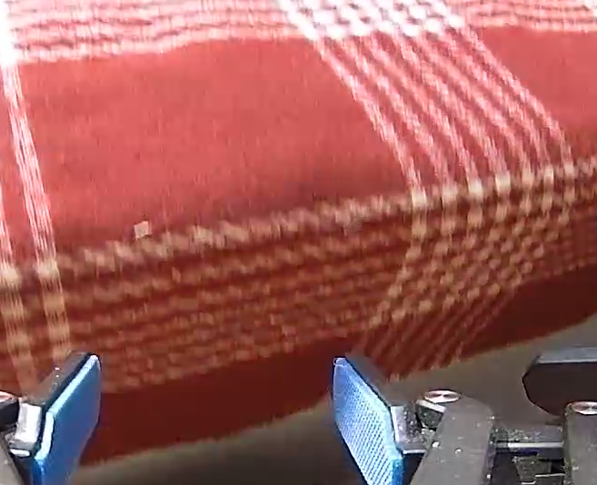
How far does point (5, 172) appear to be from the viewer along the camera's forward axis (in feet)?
0.659

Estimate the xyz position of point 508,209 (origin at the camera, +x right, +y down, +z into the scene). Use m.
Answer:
(0.083, -0.012, 0.260)

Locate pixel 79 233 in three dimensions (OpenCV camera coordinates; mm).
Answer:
(-65, -2, 195)

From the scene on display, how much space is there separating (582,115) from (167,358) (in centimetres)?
20.8

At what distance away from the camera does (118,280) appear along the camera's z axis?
20.0cm

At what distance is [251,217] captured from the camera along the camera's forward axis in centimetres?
21.6

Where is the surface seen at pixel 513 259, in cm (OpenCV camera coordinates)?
(9.5, 0.8, 29.0)

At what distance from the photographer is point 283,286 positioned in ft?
0.765

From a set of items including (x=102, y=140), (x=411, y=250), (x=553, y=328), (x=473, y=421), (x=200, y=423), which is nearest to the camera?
(x=473, y=421)

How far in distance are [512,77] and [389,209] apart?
0.108 metres

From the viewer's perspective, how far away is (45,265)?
189 mm

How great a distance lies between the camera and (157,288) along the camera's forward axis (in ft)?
0.679

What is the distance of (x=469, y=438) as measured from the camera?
0.309 ft

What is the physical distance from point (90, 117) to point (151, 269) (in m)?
0.061

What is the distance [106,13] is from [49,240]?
0.121 metres

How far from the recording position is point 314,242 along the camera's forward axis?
0.744ft

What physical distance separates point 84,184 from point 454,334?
0.671ft

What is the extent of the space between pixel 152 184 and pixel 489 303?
18.2cm

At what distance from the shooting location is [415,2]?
321mm

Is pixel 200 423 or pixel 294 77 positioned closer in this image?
pixel 294 77

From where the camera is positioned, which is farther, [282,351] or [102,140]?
[282,351]

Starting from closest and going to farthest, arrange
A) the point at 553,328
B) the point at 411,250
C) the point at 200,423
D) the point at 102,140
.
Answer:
the point at 102,140 < the point at 411,250 < the point at 200,423 < the point at 553,328
